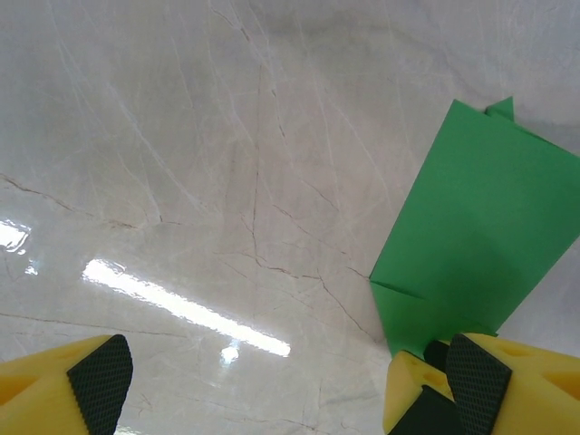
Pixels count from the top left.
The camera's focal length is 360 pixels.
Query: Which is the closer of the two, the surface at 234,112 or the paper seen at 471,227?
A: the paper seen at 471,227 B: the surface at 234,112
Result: B
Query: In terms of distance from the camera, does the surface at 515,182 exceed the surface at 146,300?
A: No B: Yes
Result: B
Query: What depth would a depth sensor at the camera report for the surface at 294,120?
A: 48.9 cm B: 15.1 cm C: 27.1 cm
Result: B
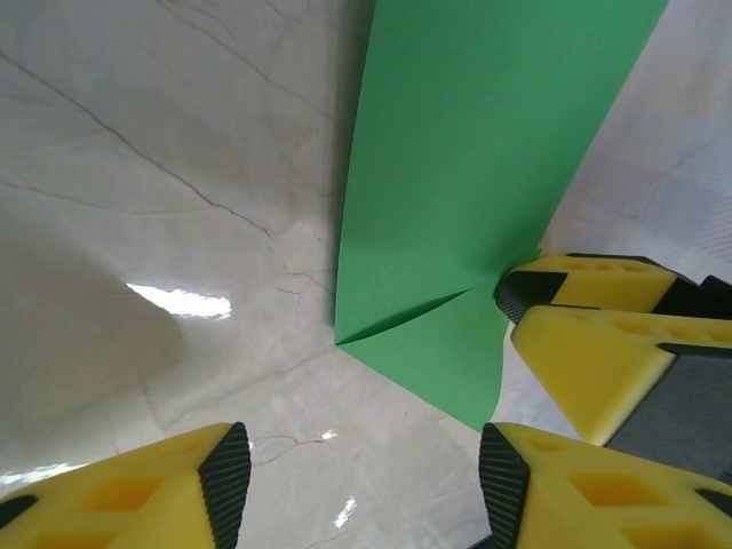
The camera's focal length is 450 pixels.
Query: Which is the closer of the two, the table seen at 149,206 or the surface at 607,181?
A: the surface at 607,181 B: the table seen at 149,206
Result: B
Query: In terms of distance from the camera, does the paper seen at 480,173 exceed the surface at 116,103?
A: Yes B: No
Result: A
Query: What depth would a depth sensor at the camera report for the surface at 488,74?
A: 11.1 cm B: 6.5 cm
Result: A
